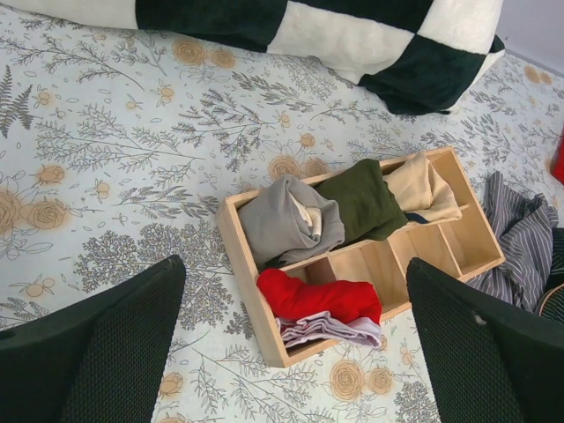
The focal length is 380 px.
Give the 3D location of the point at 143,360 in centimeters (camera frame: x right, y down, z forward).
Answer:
(-4.0, 4.3, 11.0)

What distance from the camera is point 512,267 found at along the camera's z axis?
465 millimetres

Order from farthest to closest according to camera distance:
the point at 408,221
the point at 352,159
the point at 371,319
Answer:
the point at 352,159 > the point at 408,221 > the point at 371,319

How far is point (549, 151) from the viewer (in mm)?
636

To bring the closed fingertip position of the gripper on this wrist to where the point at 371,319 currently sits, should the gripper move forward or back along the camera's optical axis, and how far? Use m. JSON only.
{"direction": "forward", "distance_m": 0.179}

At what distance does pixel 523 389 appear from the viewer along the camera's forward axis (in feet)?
0.227

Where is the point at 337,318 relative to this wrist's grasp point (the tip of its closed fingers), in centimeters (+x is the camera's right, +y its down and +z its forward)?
(4.2, 7.3, 17.8)

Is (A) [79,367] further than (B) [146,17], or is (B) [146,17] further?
(B) [146,17]

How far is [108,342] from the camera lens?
0.298 feet

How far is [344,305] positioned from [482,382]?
24.0 centimetres

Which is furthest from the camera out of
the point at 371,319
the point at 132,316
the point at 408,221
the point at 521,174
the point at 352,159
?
the point at 521,174

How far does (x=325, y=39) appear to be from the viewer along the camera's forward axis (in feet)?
1.388

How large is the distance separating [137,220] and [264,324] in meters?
0.158

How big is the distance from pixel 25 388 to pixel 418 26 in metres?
0.459

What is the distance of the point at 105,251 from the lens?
1.158 feet

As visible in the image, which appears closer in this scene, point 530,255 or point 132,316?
point 132,316

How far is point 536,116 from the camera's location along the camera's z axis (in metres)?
0.655

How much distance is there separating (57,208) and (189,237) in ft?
0.391

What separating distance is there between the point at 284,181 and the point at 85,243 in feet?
0.616

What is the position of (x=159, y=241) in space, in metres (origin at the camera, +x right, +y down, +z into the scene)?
(-0.117, 0.029, 0.371)

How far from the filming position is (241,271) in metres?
0.360

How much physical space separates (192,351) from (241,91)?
0.972 feet

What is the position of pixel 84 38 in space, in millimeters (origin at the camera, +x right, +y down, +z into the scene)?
(-211, -185, 415)

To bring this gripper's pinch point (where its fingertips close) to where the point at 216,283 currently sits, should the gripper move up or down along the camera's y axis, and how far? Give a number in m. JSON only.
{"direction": "down", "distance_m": 0.050}

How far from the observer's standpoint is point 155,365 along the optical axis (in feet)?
0.392

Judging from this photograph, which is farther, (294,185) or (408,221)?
(408,221)

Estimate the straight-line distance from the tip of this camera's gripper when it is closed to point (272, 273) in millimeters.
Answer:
184
